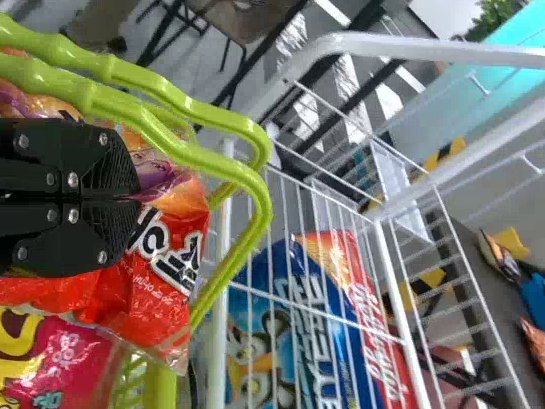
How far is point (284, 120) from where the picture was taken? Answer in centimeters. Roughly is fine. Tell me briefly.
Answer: Point (284, 120) has a depth from the camera of 253 cm.
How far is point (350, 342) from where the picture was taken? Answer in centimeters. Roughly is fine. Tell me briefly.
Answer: Point (350, 342) has a depth from the camera of 42 cm.
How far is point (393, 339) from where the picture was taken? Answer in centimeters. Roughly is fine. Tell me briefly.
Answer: Point (393, 339) has a depth from the camera of 44 cm.
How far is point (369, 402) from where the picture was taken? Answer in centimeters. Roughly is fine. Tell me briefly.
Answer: Point (369, 402) has a depth from the camera of 40 cm.
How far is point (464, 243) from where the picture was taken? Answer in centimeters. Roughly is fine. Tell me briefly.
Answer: Point (464, 243) has a depth from the camera of 131 cm.
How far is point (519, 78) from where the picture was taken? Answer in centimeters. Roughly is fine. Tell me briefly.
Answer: Point (519, 78) has a depth from the camera of 185 cm.
